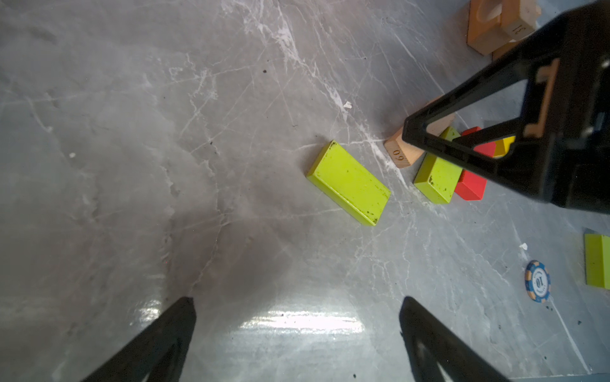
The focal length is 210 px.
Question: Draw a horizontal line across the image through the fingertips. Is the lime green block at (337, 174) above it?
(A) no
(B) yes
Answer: B

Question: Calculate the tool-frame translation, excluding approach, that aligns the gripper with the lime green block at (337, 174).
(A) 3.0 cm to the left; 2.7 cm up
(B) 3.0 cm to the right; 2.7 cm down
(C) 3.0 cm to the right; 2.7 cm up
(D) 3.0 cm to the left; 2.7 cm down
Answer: C

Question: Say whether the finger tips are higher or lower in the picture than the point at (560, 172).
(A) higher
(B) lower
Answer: B

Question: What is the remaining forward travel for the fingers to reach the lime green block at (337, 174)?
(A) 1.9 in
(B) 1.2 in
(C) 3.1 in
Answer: C

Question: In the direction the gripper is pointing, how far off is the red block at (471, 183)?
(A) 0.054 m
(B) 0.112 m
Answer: B

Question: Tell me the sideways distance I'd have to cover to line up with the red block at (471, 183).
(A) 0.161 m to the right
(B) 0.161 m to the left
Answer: A

